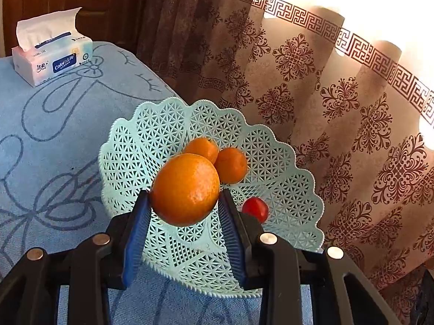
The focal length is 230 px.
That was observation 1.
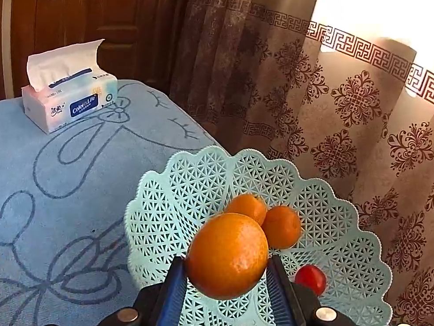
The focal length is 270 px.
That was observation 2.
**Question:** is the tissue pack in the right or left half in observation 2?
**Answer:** left

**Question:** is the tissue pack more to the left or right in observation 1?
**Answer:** left

